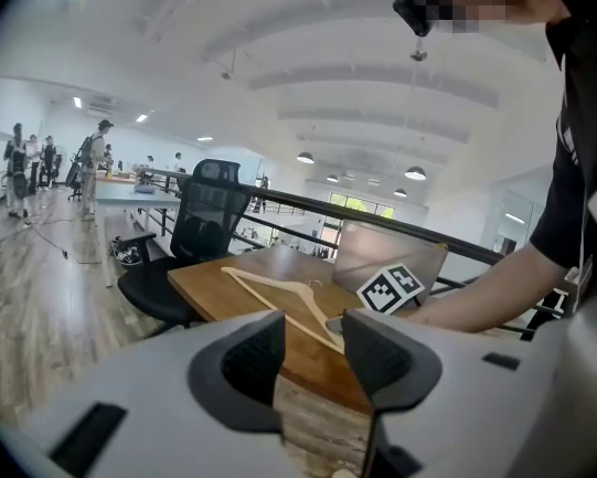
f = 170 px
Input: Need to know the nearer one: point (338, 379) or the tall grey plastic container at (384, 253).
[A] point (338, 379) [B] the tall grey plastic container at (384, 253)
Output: A
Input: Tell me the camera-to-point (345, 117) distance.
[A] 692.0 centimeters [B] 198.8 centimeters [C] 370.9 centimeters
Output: C
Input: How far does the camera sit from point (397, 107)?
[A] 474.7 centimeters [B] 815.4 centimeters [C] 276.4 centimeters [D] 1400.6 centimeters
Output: C
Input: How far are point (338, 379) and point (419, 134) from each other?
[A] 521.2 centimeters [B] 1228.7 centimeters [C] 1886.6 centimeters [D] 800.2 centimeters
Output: A
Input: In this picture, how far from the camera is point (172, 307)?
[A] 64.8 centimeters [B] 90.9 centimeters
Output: A
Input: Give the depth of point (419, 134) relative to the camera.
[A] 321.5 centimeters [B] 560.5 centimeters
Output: A
